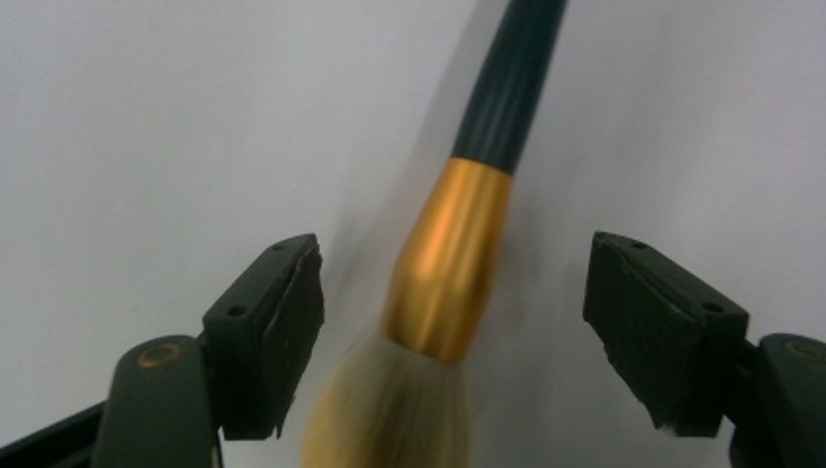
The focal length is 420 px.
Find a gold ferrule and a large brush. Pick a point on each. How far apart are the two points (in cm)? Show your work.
Gold ferrule: at (445, 266), depth ≈ 9.7 cm
Large brush: at (390, 416), depth ≈ 8.8 cm
Gap across the image ≈ 3.3 cm
Depth gap = 9.7 - 8.8 = 0.9 cm
Total distance = √(gap across the image² + depth gap²) = √(3.3² + 0.9²) = 3.4 cm
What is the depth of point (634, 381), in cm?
7.9
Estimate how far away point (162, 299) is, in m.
0.12
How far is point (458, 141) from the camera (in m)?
0.10
